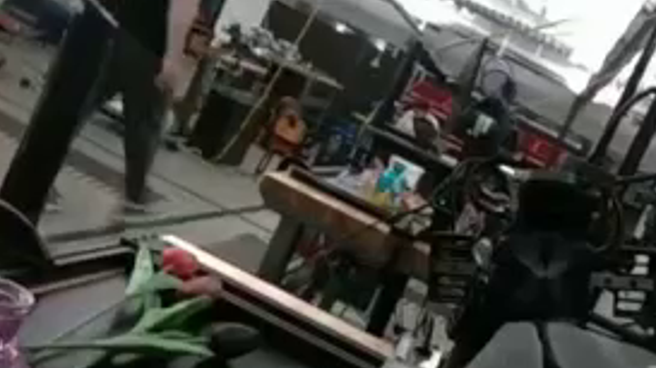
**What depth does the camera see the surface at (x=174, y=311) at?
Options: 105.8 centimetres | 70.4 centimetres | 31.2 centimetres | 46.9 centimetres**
70.4 centimetres

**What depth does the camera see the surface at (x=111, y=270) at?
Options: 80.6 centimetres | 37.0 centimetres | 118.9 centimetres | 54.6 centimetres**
80.6 centimetres

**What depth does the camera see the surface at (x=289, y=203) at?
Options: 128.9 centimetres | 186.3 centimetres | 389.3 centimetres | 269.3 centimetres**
186.3 centimetres

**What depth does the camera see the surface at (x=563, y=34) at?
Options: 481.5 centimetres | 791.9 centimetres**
481.5 centimetres

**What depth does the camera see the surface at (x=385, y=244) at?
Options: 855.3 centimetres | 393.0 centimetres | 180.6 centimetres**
180.6 centimetres

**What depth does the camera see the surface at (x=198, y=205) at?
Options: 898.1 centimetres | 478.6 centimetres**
478.6 centimetres

